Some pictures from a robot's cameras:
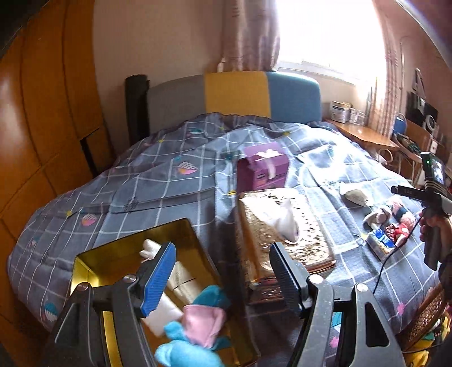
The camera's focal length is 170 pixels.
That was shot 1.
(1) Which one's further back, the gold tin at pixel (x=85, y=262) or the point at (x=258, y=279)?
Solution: The gold tin at pixel (x=85, y=262)
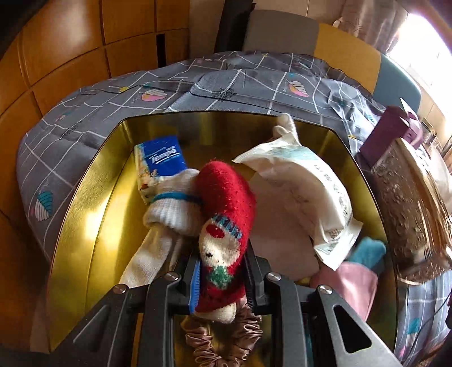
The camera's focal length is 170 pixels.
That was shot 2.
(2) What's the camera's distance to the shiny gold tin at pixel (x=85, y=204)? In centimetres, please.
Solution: Approximately 12.7 centimeters
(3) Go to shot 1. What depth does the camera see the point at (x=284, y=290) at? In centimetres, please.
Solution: Approximately 8.1 centimeters
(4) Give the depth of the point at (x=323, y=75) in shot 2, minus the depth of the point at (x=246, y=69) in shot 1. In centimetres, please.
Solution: -37.8 centimeters
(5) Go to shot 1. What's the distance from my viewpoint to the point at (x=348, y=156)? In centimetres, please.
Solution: Approximately 56.8 centimeters
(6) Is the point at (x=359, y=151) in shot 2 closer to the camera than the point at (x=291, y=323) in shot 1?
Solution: No
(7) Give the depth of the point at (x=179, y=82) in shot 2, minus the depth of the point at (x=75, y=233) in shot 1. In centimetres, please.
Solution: -5.9 centimeters
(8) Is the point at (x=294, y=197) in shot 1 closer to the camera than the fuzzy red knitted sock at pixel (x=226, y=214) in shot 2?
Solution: No
